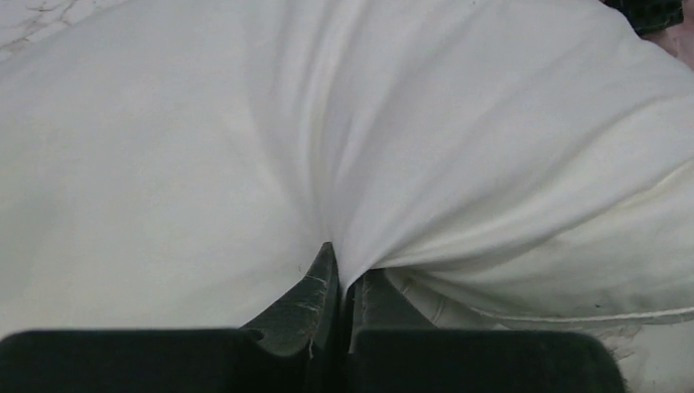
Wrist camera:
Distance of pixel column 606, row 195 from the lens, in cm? 13.2 centimeters
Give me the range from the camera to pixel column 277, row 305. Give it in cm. 9.2 centimeters
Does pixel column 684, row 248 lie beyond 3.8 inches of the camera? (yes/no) yes
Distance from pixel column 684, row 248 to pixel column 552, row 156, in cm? 5.7 centimeters
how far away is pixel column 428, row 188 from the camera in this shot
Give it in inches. 5.0 inches
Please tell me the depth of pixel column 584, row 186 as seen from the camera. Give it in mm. 133 millimeters
